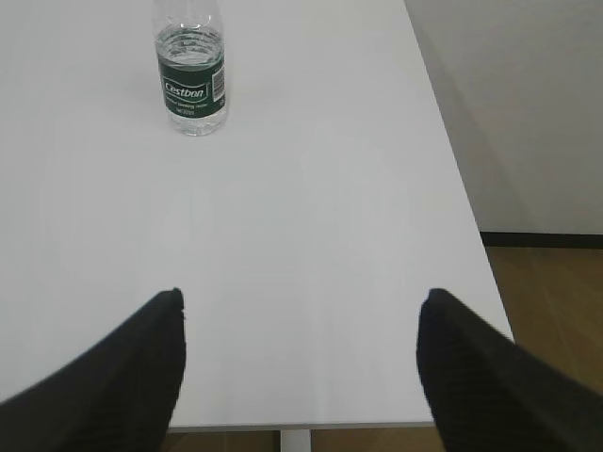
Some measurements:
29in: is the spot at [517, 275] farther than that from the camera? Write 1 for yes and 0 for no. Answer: 1
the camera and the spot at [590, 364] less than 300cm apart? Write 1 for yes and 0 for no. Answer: 1
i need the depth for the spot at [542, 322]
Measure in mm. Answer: 1212
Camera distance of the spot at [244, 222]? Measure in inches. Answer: 15.5
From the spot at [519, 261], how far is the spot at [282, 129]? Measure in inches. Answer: 42.5
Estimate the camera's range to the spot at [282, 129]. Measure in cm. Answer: 46.6
